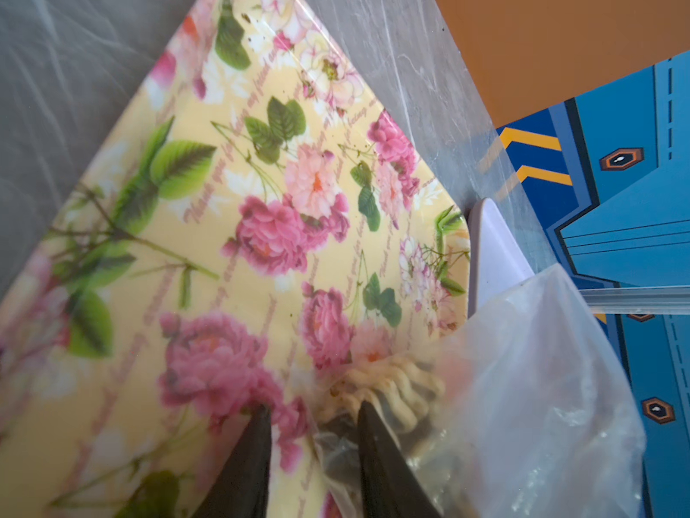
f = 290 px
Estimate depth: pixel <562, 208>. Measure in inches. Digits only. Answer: 21.7
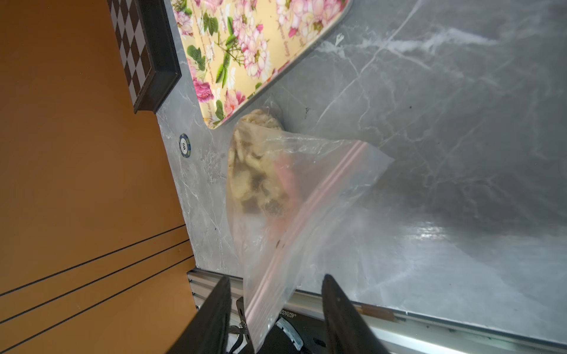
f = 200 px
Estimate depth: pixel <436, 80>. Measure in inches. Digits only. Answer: 4.5
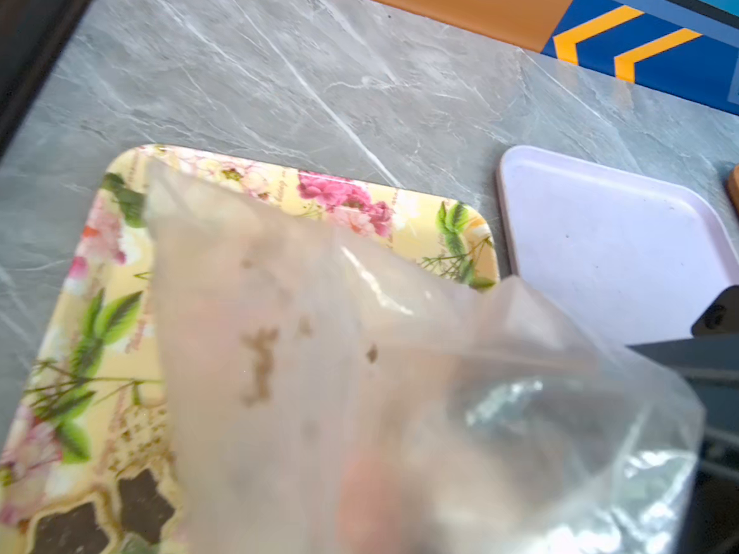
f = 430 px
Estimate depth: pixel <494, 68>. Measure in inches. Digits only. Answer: 15.0
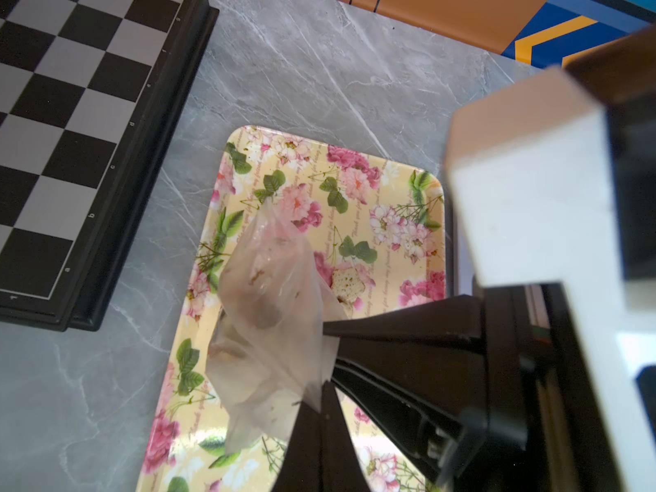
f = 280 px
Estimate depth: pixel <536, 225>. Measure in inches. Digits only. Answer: 1.7
